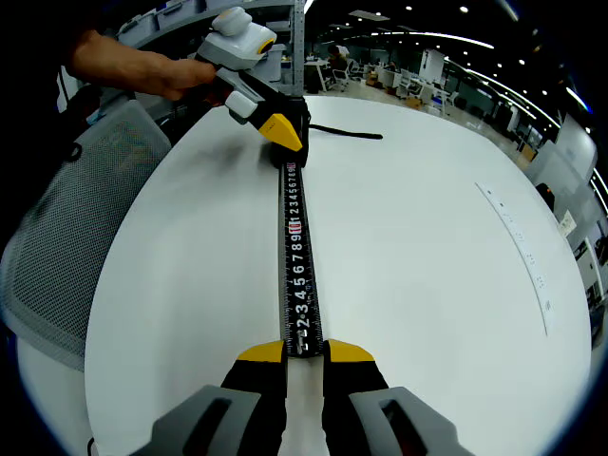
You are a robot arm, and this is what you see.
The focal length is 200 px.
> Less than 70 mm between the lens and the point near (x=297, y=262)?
No.
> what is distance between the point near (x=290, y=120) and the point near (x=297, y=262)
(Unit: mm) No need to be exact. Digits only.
167
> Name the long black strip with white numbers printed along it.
A tape measure
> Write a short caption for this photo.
Gripper pulling out a tape measure on a white table
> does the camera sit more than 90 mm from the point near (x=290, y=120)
Yes.
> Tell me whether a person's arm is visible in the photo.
Yes, at the upper left.
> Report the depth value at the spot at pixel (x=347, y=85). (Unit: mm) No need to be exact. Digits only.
3567
